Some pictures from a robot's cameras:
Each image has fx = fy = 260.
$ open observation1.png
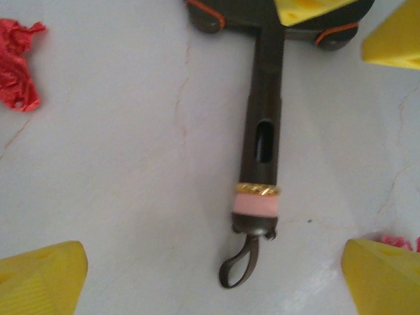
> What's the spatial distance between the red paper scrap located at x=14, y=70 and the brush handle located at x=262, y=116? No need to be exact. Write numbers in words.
one hundred sixty-four millimetres
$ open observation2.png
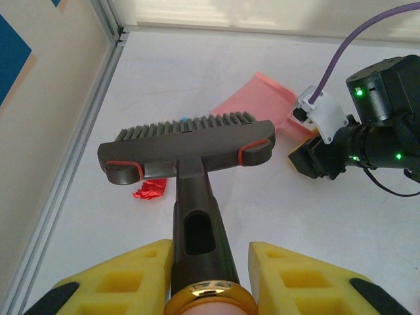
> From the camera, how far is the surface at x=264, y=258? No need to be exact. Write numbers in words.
seventy-seven millimetres
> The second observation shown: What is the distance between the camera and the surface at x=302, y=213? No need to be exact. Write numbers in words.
four hundred twenty-six millimetres
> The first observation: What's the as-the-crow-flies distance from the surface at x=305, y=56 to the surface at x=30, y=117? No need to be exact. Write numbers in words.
two hundred four millimetres
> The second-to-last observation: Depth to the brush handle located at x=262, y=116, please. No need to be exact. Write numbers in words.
one hundred sixty-six millimetres
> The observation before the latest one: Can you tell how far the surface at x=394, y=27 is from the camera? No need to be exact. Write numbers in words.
one hundred forty millimetres
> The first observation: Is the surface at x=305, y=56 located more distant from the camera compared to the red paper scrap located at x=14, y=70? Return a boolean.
true
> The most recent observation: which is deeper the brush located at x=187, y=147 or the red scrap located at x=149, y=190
the red scrap
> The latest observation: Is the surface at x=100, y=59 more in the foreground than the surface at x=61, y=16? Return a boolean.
false
